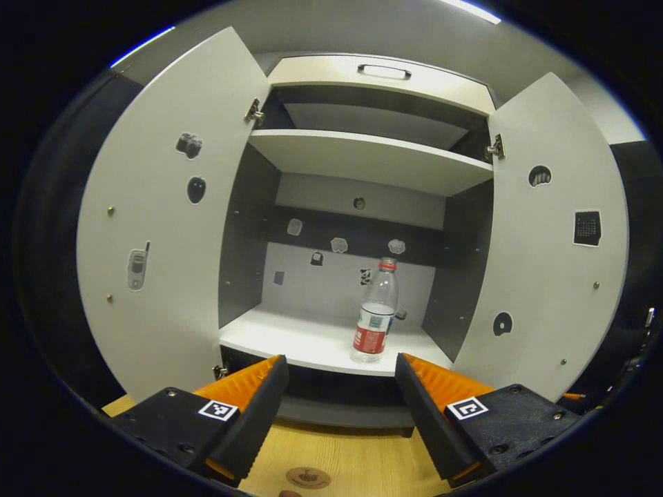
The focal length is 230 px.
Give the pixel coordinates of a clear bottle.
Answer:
(375,321)

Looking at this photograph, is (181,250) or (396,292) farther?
(396,292)

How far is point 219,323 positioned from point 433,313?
20.40 inches

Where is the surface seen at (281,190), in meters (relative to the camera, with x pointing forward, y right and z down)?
(0.618, -0.148, -0.192)

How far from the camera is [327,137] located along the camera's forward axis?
358 mm

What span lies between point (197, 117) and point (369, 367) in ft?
1.768

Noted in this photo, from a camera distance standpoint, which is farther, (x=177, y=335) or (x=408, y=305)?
(x=408, y=305)

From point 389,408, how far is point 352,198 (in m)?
0.642

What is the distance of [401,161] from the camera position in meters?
0.407

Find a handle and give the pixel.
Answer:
[384, 70]

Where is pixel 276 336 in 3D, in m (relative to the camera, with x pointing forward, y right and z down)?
(0.433, -0.121, 0.215)

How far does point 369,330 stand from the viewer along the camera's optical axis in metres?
0.342

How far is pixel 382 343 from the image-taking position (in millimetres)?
346

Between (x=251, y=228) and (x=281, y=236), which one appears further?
(x=281, y=236)

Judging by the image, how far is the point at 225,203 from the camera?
1.126 ft

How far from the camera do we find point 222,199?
0.334 m

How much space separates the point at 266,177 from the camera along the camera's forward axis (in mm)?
525

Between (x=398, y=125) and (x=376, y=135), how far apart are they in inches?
3.94

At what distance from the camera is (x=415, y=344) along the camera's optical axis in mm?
456
